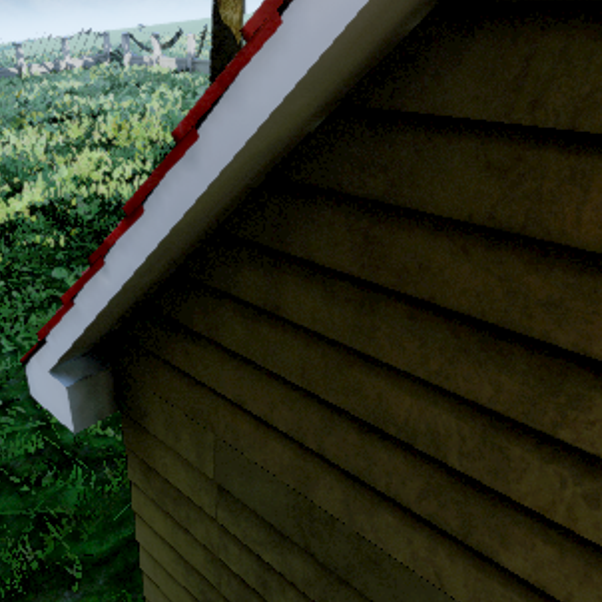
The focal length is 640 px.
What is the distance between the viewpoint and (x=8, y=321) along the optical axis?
34.1 ft

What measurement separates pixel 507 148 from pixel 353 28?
46cm

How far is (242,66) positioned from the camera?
1582 millimetres

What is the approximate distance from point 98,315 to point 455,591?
1651 mm

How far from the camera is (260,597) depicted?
3043mm

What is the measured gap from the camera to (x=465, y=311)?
1.78 meters

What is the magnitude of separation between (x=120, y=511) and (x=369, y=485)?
532 centimetres

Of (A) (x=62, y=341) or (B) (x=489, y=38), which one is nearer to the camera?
(B) (x=489, y=38)

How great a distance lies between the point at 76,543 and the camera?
6.39 m

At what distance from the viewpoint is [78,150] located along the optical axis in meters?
21.0

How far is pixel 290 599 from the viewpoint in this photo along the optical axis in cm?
286

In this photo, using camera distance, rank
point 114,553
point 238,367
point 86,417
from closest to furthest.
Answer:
point 238,367
point 86,417
point 114,553

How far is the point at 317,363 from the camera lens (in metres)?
2.24

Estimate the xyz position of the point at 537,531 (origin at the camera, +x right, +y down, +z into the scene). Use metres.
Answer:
(0.62, 0.62, 1.90)

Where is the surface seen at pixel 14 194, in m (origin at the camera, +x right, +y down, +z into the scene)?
(-8.03, -2.99, 16.63)

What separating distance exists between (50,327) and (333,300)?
5.22ft

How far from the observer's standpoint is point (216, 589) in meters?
3.34

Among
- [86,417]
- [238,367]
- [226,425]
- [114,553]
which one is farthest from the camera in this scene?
[114,553]

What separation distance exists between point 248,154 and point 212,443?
154 centimetres

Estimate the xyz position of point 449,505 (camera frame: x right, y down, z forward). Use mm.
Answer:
(426, 620, 2070)

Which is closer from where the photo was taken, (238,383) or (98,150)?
(238,383)

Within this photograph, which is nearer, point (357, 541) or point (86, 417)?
point (357, 541)

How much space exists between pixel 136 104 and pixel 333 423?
96.5 feet
